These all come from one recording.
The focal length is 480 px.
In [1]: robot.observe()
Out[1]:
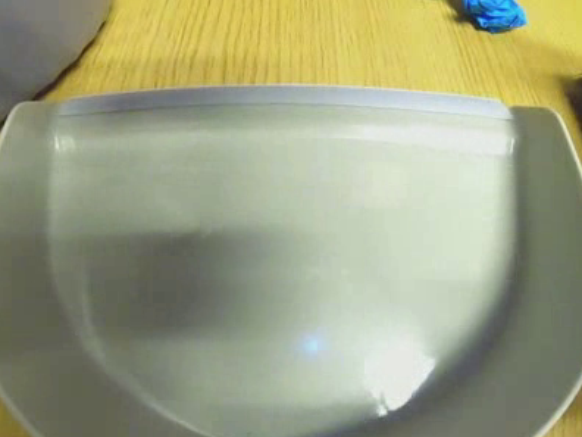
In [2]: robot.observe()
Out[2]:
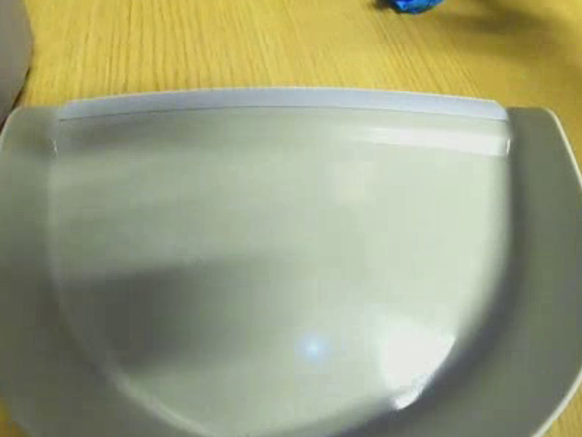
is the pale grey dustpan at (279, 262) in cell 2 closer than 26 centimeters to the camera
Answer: yep
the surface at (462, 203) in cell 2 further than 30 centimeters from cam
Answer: nope
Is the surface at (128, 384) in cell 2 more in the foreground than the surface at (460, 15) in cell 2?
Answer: yep
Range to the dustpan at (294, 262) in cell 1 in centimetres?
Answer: Its depth is about 15 centimeters.
